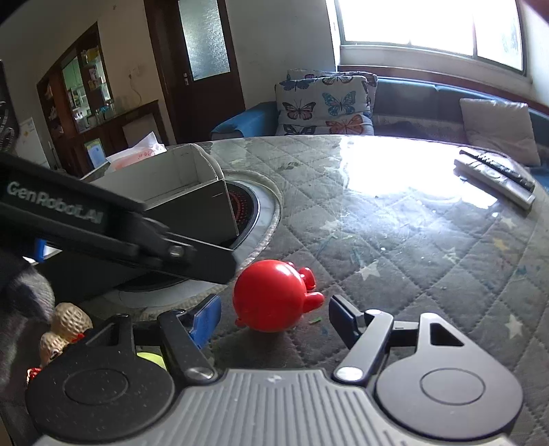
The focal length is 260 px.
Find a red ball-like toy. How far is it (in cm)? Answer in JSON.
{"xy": [271, 296], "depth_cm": 13.5}
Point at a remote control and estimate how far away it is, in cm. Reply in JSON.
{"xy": [466, 163], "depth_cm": 31.9}
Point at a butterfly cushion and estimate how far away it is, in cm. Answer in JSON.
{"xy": [321, 106], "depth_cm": 140.2}
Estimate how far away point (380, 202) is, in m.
0.29
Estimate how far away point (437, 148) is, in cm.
41.1
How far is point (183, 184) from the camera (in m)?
0.40
